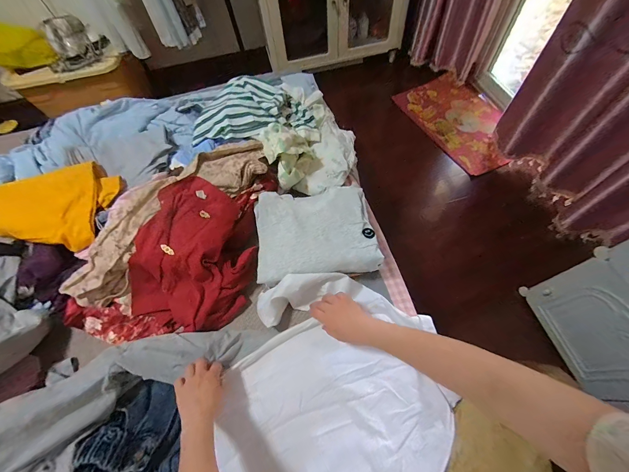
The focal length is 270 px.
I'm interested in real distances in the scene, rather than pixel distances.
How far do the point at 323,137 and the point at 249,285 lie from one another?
497 mm

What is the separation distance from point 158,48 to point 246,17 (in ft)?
1.815

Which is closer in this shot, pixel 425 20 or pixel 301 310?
pixel 301 310

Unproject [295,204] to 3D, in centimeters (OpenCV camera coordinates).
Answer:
(-4.9, -7.9, 69.4)

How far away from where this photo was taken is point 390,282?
2.170ft

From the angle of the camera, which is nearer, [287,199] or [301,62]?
[287,199]

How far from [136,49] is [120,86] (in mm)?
231

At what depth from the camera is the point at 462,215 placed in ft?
5.641

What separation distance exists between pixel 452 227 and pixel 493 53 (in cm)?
107.1

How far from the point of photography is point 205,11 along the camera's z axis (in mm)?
1567

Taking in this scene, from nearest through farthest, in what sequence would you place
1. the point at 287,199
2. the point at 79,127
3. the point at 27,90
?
the point at 287,199 → the point at 79,127 → the point at 27,90

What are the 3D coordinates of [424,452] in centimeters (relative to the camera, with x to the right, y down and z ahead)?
(18.6, 36.6, 45.8)

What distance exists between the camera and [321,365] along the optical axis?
0.567m

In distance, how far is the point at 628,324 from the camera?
0.737 m

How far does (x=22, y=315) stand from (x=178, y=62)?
152.2 cm

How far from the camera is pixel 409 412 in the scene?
0.523 m

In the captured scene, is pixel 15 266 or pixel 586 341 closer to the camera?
pixel 15 266

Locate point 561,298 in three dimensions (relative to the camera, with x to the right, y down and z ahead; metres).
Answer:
(0.821, 0.207, 0.901)

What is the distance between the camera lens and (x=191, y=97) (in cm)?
103.8

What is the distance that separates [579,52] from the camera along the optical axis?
94.1 centimetres

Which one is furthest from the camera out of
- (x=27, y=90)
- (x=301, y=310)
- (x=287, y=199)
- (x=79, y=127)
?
(x=27, y=90)

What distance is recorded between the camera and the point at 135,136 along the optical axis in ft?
2.750

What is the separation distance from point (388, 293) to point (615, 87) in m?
0.958
